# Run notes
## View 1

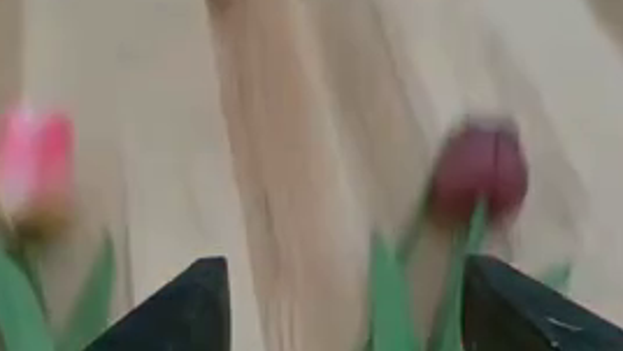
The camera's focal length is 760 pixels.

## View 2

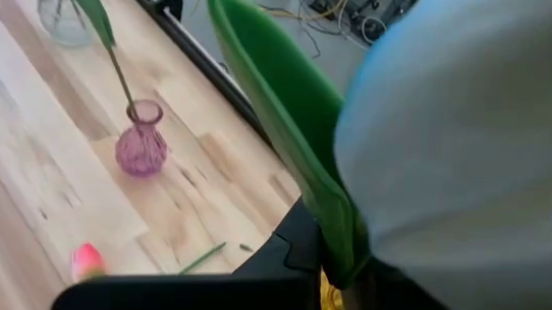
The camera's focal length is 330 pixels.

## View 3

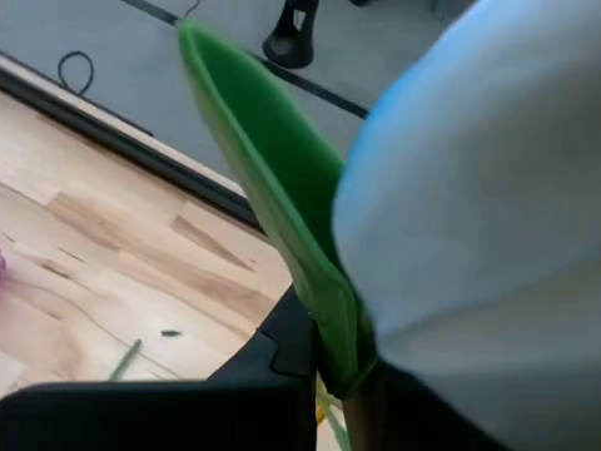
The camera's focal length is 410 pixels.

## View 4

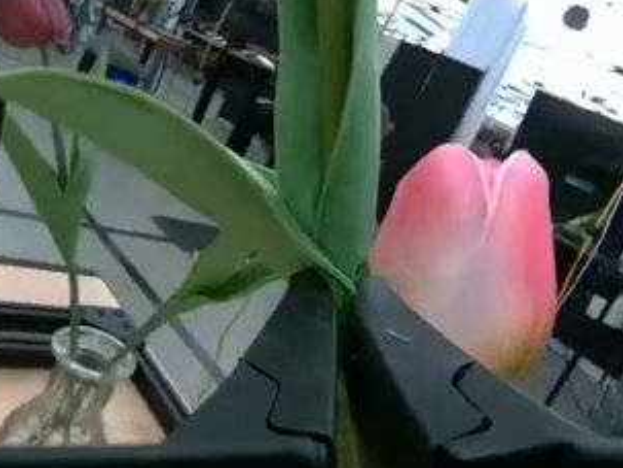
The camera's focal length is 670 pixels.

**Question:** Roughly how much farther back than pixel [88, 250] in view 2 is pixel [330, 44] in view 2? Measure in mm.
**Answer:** 2287

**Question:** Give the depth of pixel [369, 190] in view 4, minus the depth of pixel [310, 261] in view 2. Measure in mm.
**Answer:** 51

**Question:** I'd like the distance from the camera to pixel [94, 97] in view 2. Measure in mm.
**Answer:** 497

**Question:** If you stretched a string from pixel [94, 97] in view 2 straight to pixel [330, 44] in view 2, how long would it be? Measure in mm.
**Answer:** 2396

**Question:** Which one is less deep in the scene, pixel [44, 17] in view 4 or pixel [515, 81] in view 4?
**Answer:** pixel [44, 17] in view 4

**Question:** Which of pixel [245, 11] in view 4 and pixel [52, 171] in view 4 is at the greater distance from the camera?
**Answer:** pixel [245, 11] in view 4

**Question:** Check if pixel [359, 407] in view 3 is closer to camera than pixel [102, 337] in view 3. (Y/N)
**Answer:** Y

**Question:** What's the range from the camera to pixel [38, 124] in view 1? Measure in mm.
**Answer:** 273

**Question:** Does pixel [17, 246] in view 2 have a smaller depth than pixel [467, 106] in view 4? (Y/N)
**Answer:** Y

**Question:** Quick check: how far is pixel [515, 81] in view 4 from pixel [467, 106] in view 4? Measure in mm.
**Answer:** 447

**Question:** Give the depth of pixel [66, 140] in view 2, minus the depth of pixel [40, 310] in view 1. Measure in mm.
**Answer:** 179

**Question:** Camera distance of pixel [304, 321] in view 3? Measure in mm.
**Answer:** 78

